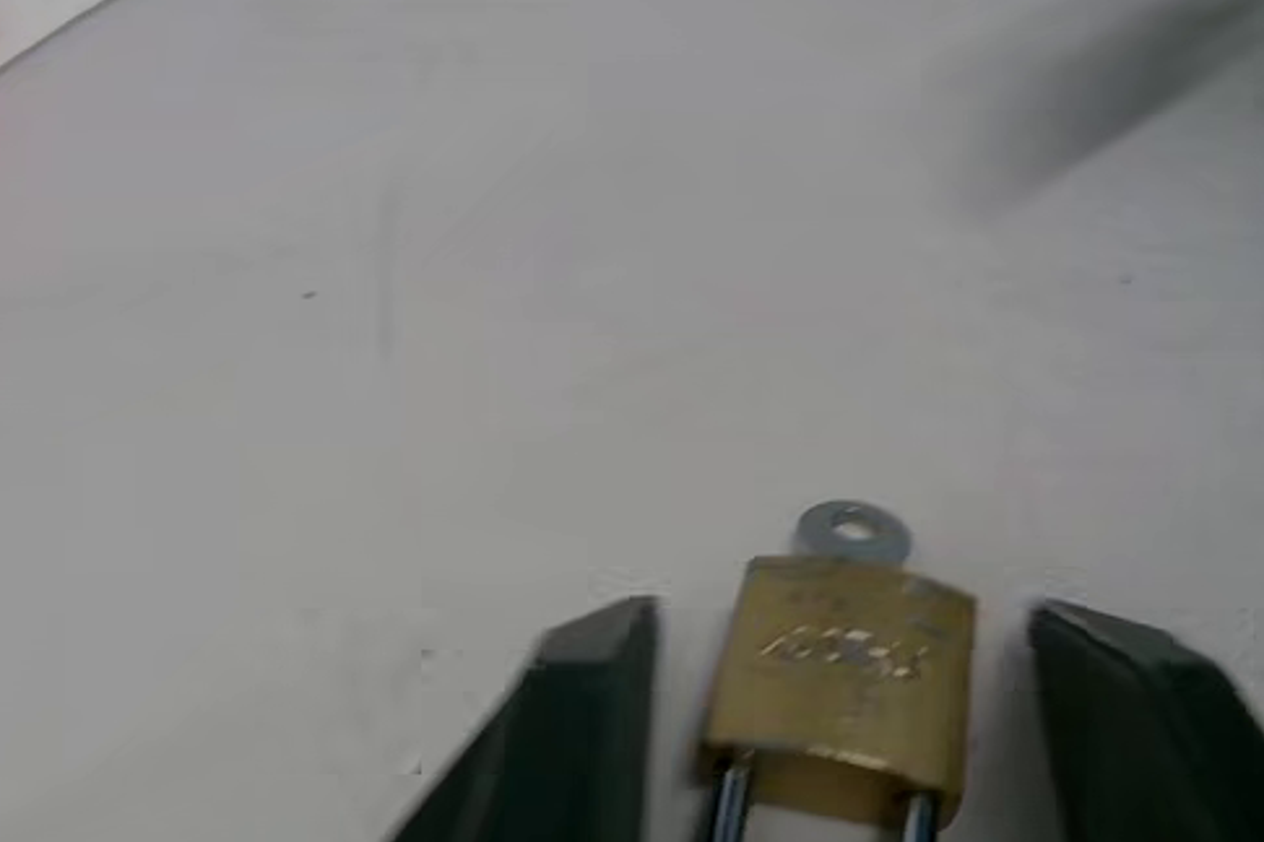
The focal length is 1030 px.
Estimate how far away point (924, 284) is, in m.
0.148
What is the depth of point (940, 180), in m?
0.166
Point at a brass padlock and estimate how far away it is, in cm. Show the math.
Pixel: (838, 710)
Opposite edges: (703, 739), (962, 760)
Apparent size = √((962 − 703)² + (760 − 739)²) = 260 px
True size ≈ 2.3 cm
Depth = focal length × true size ÷ apparent size = 1030 × 2.3 ÷ 260 = 9.1 cm
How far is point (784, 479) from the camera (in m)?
0.121
